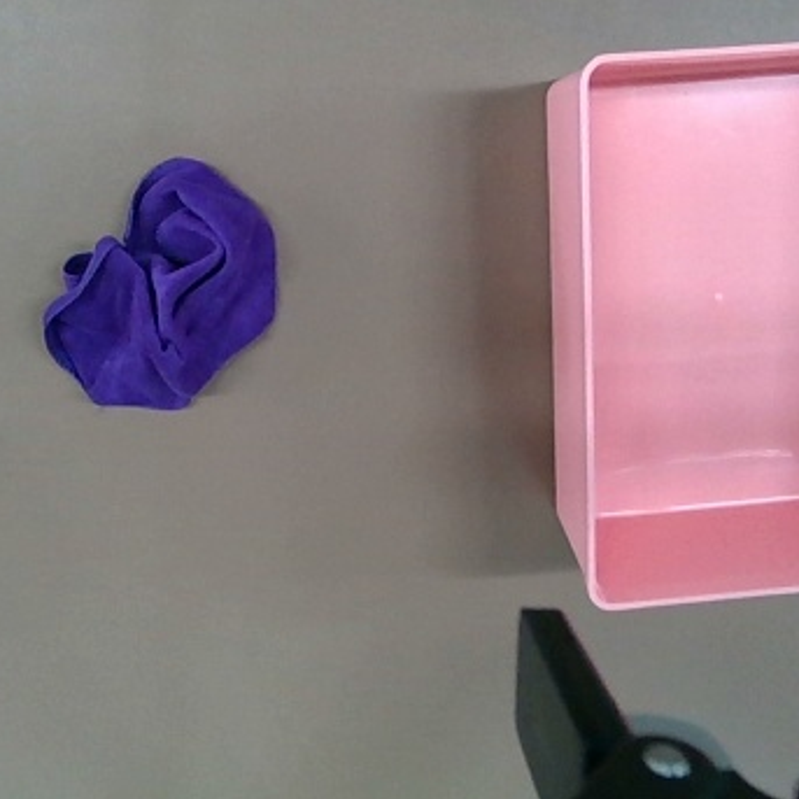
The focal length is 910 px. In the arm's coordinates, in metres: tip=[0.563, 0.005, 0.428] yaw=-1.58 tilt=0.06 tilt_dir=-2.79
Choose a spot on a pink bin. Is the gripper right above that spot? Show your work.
Pink bin: at (571, 322)
Going straight down, the gripper lands at: (286, 279)
Gap right in the image ≈ 0.169 m
Gap up in the image ≈ -0.018 m
Image right, in the arm's axes = (cos(yaw), sin(yaw)) = (cos(-1.58), sin(-1.58)) = (-0.009, -1.000)
Image up, in the arm's axes = (-sin(yaw), cos(yaw)) = (1.000, -0.009)
Move = gap right * image right + gap up * image up = 0.169 * (-0.009, -1.000) + (-0.018) * (1.000, -0.009) = (-0.020, -0.169) m
Target = tip + move = (0.563, 0.005) + (-0.020, -0.169) = (0.543, -0.164) m
Distance to move = sqrt((-0.020)^2 + (-0.169)^2) = 0.170 m
Lined up (within 0.02 m)? 0.170 >= 0.02, so no
